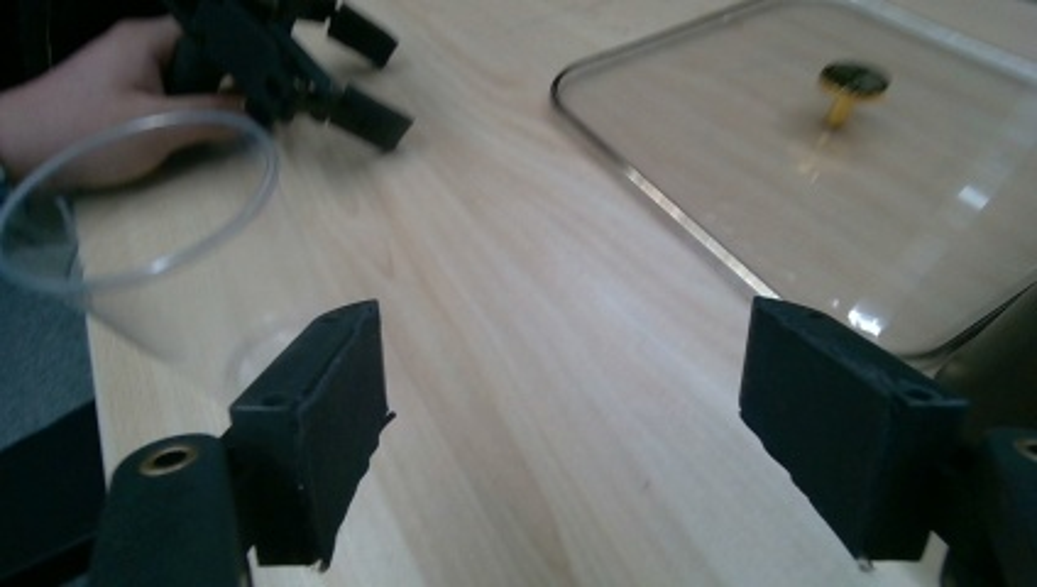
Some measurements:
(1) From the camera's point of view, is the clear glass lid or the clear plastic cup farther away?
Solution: the clear glass lid
